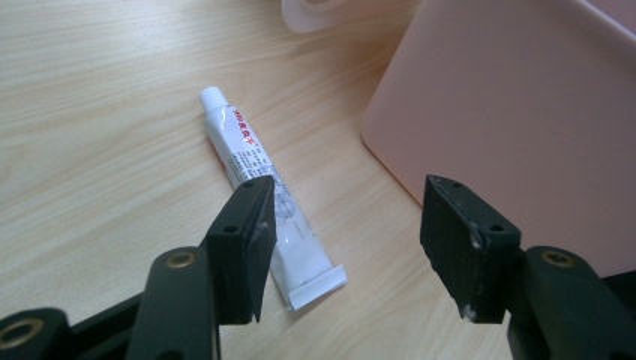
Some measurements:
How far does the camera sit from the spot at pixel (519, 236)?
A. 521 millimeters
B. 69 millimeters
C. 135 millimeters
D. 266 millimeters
B
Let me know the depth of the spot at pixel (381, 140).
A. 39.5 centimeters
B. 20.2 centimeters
B
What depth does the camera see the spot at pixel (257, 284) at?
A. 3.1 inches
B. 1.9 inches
A
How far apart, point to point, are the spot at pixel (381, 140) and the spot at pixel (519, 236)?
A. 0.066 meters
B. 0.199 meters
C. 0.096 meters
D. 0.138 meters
D
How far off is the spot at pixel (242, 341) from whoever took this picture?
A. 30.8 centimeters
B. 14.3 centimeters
B
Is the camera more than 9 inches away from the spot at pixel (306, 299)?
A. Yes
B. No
B
